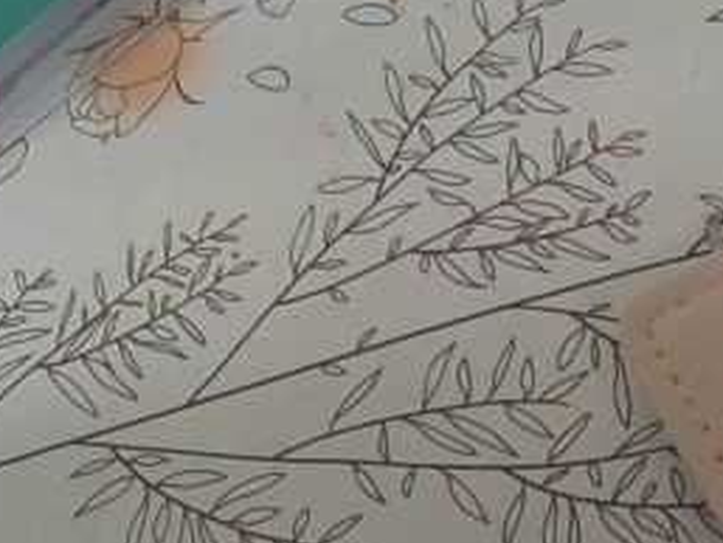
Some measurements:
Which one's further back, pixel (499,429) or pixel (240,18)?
pixel (240,18)

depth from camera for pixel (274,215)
14.4 centimeters

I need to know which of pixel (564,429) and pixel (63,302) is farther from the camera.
pixel (63,302)

